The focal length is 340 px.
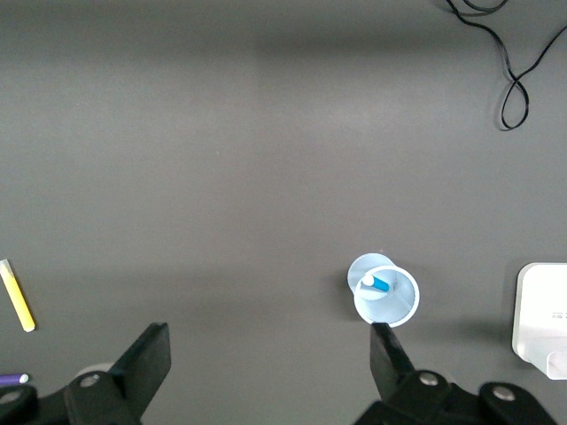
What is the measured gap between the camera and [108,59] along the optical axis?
0.541 m

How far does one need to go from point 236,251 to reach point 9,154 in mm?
412

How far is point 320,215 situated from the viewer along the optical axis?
562mm

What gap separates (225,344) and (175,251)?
0.610 ft

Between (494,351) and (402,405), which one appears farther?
(494,351)

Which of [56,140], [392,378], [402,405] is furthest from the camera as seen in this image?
[56,140]

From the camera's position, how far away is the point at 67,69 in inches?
21.45

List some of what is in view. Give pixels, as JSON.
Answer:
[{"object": "blue marker", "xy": [375, 282]}]

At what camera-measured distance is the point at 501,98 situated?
0.529 metres

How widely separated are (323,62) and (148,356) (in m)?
0.507

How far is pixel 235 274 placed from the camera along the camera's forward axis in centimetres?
58.0

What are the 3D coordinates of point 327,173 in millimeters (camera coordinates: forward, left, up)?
(553, -67, 66)

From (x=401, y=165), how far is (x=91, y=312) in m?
0.587

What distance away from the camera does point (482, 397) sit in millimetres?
97

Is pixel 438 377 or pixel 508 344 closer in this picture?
pixel 438 377

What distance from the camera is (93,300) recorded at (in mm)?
596

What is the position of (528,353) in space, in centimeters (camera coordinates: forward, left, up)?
(55.2, -39.4, -22.8)

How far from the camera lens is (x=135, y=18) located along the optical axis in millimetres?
531
